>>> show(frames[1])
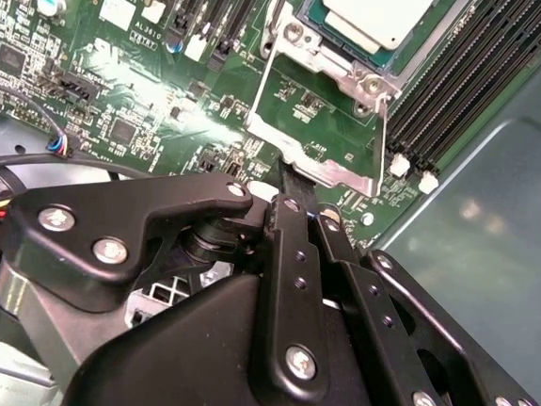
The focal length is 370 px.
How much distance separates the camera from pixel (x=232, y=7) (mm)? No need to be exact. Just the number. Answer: 162
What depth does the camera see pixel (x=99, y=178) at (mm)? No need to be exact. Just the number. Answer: 220
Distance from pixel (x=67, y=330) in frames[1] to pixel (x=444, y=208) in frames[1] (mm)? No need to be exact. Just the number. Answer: 191
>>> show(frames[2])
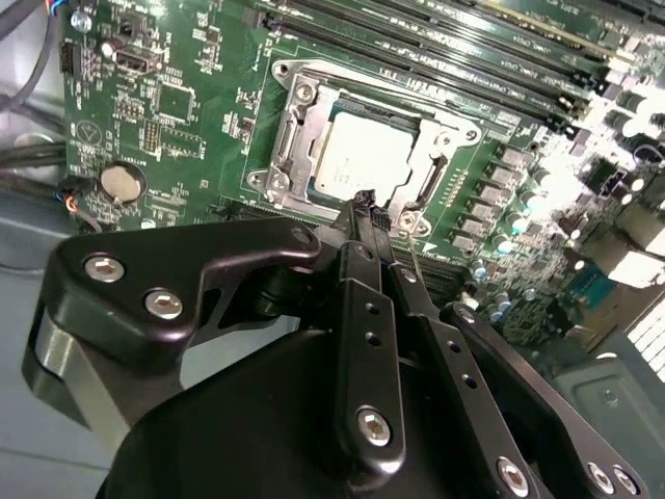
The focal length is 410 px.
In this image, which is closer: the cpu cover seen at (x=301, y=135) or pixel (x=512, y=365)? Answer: pixel (x=512, y=365)
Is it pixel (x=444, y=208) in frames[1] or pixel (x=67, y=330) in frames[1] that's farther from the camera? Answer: pixel (x=444, y=208) in frames[1]
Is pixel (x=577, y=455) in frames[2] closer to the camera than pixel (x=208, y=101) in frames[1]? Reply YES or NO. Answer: YES.
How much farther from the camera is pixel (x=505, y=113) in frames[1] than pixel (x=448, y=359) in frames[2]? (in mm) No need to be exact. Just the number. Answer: 103
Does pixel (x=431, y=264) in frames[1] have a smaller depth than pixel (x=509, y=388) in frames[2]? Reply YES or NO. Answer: NO.
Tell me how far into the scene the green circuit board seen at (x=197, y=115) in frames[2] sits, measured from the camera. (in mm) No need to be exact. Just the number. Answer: 197
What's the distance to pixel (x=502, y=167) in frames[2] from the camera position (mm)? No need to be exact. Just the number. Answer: 201
